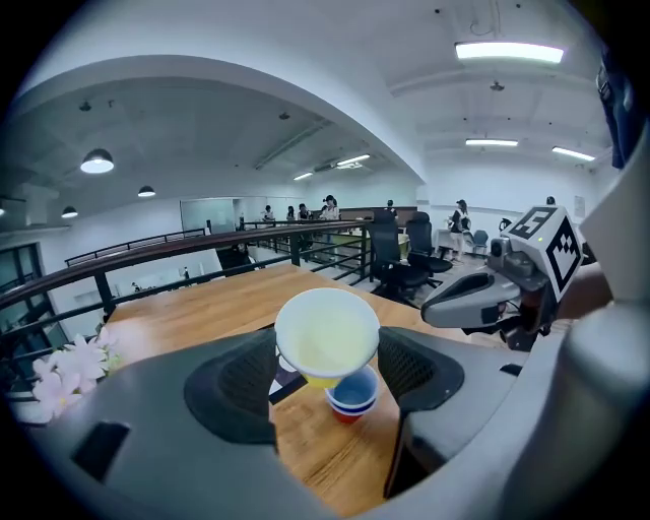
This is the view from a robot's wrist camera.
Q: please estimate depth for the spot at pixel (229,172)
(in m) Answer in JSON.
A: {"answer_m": 4.5}
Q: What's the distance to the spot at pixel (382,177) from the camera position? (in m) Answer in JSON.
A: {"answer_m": 5.1}
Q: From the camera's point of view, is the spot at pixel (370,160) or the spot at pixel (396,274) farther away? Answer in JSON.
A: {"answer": "spot at pixel (370,160)"}
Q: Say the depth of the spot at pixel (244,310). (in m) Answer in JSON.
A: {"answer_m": 0.5}
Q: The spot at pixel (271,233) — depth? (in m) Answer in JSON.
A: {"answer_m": 1.0}
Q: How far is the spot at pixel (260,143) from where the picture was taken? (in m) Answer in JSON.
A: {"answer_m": 3.7}
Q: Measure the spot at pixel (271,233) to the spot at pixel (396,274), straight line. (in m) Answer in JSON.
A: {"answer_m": 1.3}
